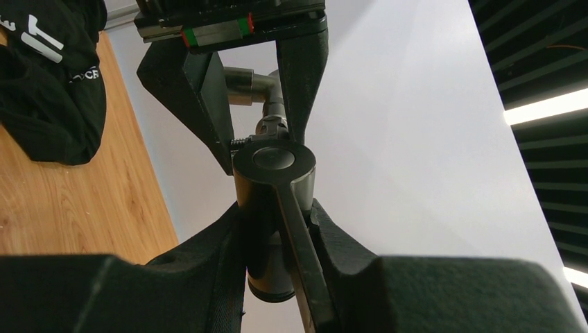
depth of pixel [270, 94] relative to pixel [258, 290], how much more
Reply in plain English.
The depth gap between pixel [258, 290] and the farther pixel [270, 94] is 0.103 meters.
What's the depth of pixel [27, 201] in this frame? Reply in plain English.
The camera's distance to pixel [27, 201] comes out to 0.338 meters.
How far is pixel [358, 78] from where the picture was taken? Reply in plain English.
From where the picture was taken, pixel [358, 78] is about 0.784 meters away.
Compute the depth of pixel [286, 26] in camera coordinates. Reply in plain English.
The picture puts pixel [286, 26] at a depth of 0.123 meters.
What's the length of the vector from pixel [258, 290] to pixel [286, 26]? Reply in plain English.
Measured point to point, pixel [258, 290] and pixel [286, 26] are 0.110 meters apart.
Let me check the distance from pixel [27, 201] to pixel [358, 78]. Reply in plain English.
Measured point to point, pixel [27, 201] and pixel [358, 78] are 0.709 meters apart.
